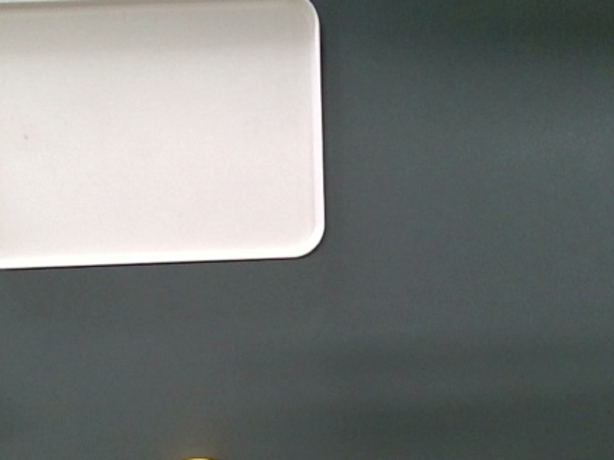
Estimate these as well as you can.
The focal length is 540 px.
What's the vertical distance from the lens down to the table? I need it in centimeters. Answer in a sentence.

The lens's height over the table is 58.5 cm.

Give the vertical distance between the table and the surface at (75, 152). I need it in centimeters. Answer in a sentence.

The surface at (75, 152) is 0.0 cm above the table.

